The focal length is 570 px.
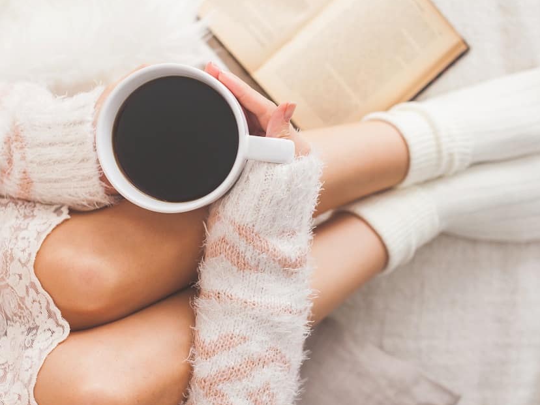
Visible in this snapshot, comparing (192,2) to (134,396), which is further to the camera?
(192,2)

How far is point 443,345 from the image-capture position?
89 centimetres

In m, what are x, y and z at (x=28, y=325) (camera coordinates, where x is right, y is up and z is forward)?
(-0.26, -0.13, 0.63)

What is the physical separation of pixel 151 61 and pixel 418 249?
0.50 metres

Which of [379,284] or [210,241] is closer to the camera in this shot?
[210,241]

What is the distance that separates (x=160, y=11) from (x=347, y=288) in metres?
0.46

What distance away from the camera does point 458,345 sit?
89 cm

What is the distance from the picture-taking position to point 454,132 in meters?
0.83

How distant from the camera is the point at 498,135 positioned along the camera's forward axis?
2.80 ft

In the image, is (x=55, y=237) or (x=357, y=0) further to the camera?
(x=357, y=0)

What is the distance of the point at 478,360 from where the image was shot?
89 cm

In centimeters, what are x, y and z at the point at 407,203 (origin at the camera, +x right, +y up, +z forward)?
(20, 0, 84)

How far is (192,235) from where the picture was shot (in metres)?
0.67

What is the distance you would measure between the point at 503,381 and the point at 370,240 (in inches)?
13.0

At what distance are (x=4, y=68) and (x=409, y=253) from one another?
0.60 metres

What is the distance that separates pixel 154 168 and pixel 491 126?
53cm

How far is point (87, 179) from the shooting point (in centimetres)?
61

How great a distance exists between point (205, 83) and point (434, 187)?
0.45m

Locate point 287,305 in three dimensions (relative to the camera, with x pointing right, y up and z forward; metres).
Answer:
(0.02, -0.11, 0.64)

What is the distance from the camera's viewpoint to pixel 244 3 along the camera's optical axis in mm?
901

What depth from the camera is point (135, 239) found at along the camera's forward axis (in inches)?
25.3
